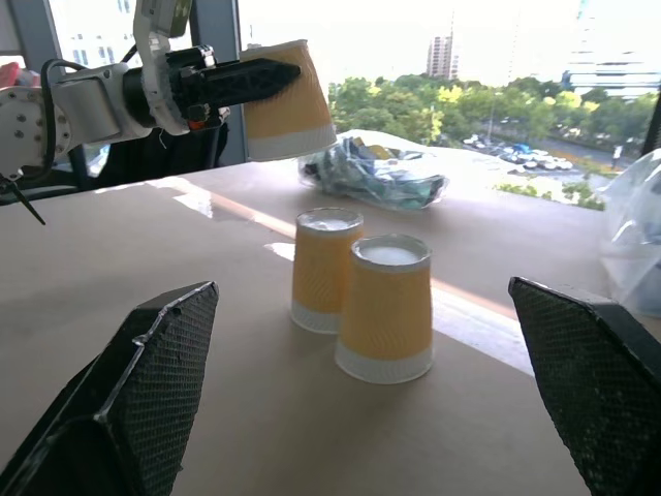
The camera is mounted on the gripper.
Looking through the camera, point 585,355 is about 0.072 meters away.
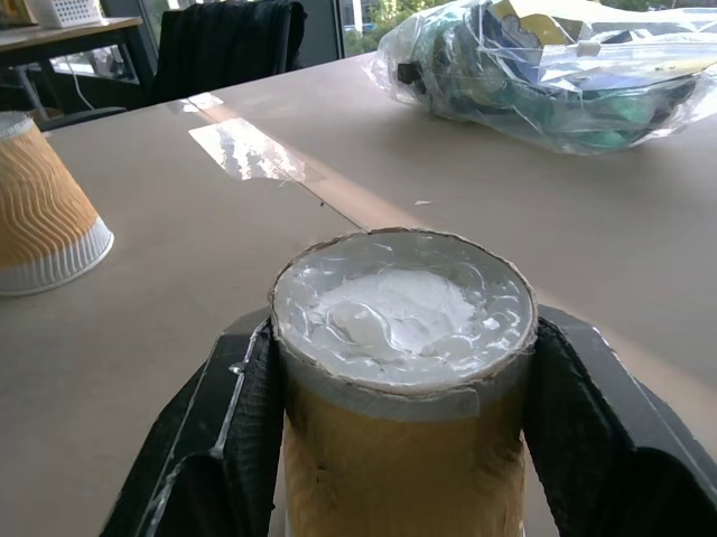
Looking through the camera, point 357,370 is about 0.073 meters away.
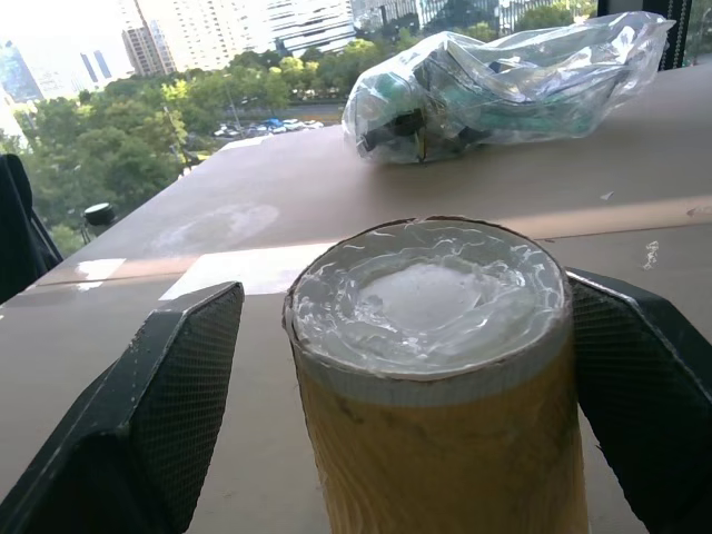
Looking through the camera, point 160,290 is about 0.283 meters away.
